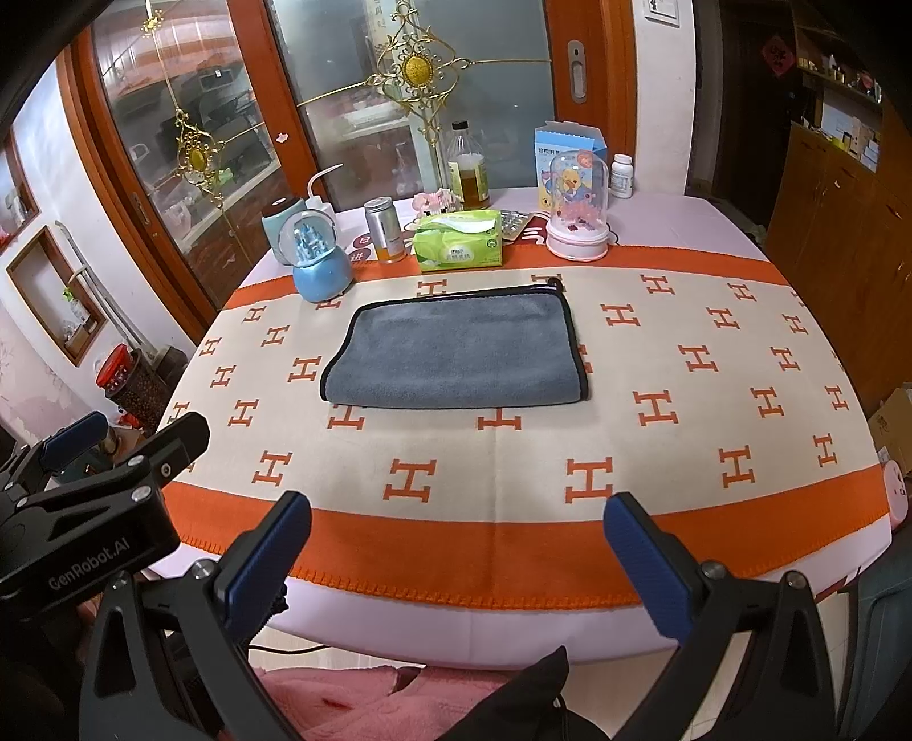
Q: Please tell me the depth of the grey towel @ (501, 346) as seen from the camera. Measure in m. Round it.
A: 0.40 m
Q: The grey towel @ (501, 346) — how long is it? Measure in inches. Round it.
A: 12 in
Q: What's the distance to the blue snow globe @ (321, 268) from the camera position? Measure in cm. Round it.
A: 49 cm
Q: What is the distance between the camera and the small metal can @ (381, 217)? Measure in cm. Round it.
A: 51 cm
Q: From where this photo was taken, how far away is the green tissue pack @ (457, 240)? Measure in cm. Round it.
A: 49 cm
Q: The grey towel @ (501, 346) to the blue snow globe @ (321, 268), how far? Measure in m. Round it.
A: 0.31 m
